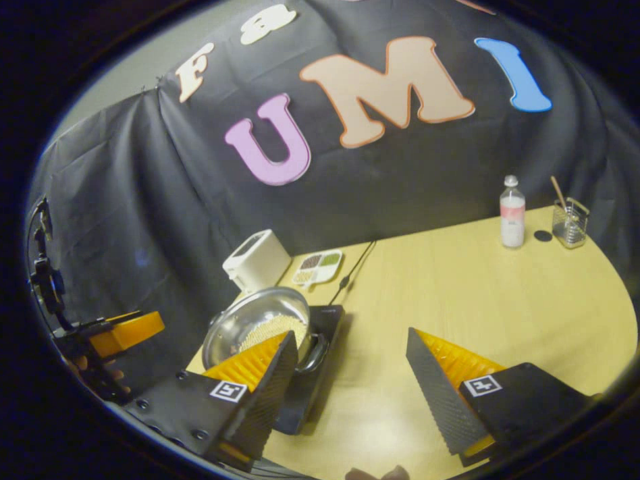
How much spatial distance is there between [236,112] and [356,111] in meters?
0.351

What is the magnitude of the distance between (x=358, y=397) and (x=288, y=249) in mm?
582

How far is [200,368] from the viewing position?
1.487 feet

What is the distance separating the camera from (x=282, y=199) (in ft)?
2.159

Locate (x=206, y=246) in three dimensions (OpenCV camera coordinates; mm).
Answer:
(-426, 22, 730)

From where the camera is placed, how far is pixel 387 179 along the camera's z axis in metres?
0.565

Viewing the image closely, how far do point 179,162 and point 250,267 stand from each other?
0.507 metres

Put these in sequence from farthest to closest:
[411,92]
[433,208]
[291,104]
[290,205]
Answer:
[290,205] → [433,208] → [291,104] → [411,92]

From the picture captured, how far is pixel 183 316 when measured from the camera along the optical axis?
2.322ft

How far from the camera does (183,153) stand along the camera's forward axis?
1.962 feet

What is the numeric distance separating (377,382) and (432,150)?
0.608 metres

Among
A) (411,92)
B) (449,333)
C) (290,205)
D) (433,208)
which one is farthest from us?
(290,205)

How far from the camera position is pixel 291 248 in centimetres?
75.8

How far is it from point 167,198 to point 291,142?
19.59 inches

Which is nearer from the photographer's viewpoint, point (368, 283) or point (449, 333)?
point (449, 333)

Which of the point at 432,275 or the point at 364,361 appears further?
the point at 432,275

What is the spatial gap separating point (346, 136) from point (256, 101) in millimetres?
298

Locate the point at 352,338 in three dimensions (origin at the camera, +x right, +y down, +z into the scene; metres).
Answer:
(0.060, 0.228, 0.397)

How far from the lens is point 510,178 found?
12.75 inches

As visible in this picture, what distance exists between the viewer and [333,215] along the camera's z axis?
2.224 feet

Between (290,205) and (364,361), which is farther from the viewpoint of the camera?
(290,205)

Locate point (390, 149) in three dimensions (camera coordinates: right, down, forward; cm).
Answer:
(17.9, -27.6, 50.8)

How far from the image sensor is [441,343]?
0.101 m
